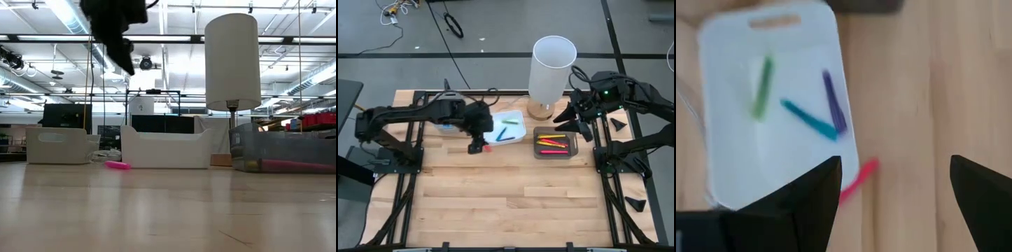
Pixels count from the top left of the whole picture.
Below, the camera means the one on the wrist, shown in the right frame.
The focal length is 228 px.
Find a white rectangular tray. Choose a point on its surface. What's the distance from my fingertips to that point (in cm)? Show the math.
Where the fingertips would meet: at (898, 167), depth: about 11.0 cm
White rectangular tray: at (729, 105), depth: about 25.4 cm
Forward = object depth - fingertip depth = 25.4 - 11.0 = 14.4 cm
Right of the fingertips: about -17.7 cm
Down from the fingertips: about -4.5 cm
Straight-line distance = sqrt(forward^2 + right^2 + down^2) = sqrt(14.4^2 + (-17.7)^2 + (-4.5)^2) = 23.3 cm
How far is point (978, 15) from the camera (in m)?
0.324
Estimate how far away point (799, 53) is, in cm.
30.2
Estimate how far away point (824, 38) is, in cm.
28.3
